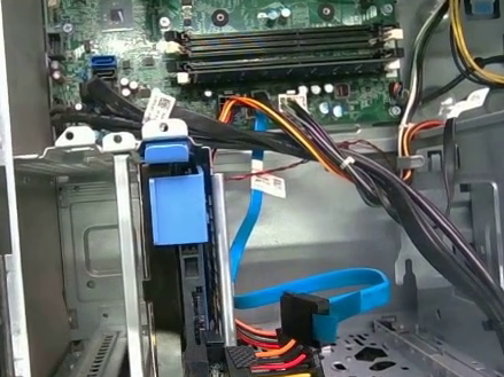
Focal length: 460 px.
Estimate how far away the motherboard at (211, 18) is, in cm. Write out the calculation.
Physical size ≈ 24.5 cm
Edge pixels: (46, 18), (395, 18)
Size in pixels = 395 - 46 = 349 px
Depth = focal length * physical size / size in pixels = 460 * 24.5 / 349 = 32.3 cm
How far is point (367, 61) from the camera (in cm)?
29.2
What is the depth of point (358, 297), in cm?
19.1
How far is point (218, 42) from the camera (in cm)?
31.0
